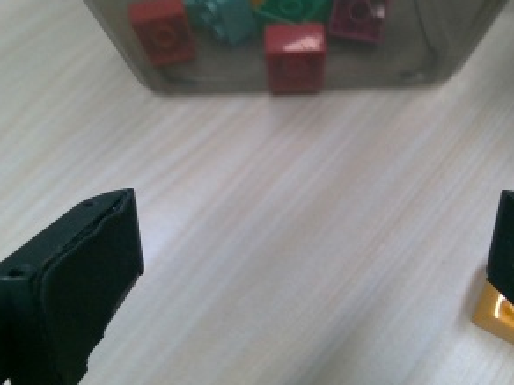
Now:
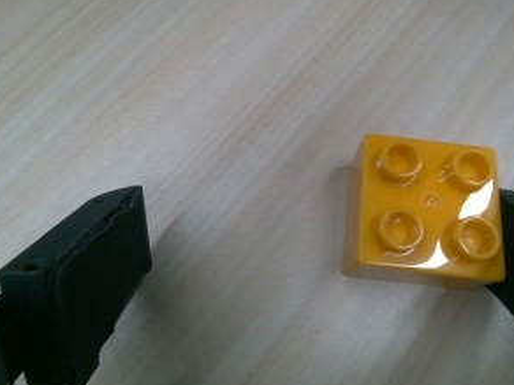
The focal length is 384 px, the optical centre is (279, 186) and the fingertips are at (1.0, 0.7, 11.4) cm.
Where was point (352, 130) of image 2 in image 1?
[449, 237]
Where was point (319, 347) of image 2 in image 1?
[446, 371]
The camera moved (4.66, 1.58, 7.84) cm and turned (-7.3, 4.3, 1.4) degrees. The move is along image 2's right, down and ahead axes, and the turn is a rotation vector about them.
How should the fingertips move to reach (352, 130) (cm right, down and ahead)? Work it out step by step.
Same point in image 1: (449, 237)
Lens distortion: small
Corrected for the turn = (449, 237) rotated by (7.3, -4.3, -1.4) degrees = (415, 183)
Disparity in x = 415 - 352 = 63 px
Pixels from centre = 415 - 279 = 136 px
Depth = (focal length · move right - pixels from centre · move ahead) / disparity = (384 · 4.66 - 136 · 7.84) / 63 = (1789.44 - 1066.24) / 63 = 723.2 / 63 = 11.5 cm
Right of the camera = (x - centre x) · depth / focal length = (352 - 279) · 11.5 / 384 = 2.2 cm
Down from the camera = (y - centre y) · depth / focal length = (130 - 186) · 11.5 / 384 = -1.7 cm
Offset = (right, down, depth) - fingertips = (2.2, -1.7, 11.5) - (1.0, 0.7, 11.4) = (1.2, -2.4, 0.1) cm
Between the fingers? no
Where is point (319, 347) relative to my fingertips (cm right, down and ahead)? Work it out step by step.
Same point in image 1: (446, 371)
Lens distortion: small
Corrected for the turn = (446, 371) rotated by (7.3, -4.3, -1.4) degrees = (409, 306)
Disparity in x = 409 - 319 = 90 px
Pixels from centre = 409 - 279 = 130 px
Depth = (focal length · move right - pixels from centre · move ahead) / disparity = (384 · 4.66 - 130 · 7.84) / 90 = (1789.44 - 1019.2) / 90 = 770.24 / 90 = 8.6 cm
Right of the camera = (x - centre x) · depth / focal length = (319 - 279) · 8.6 / 384 = 0.9 cm
Down from the camera = (y - centre y) · depth / focal length = (347 - 186) · 8.6 / 384 = 3.6 cm
Offset = (right, down, depth) - fingertips = (0.9, 3.6, 8.6) - (1.0, 0.7, 11.4) = (-0.1, 2.9, -2.8) cm
Between the fingers? no
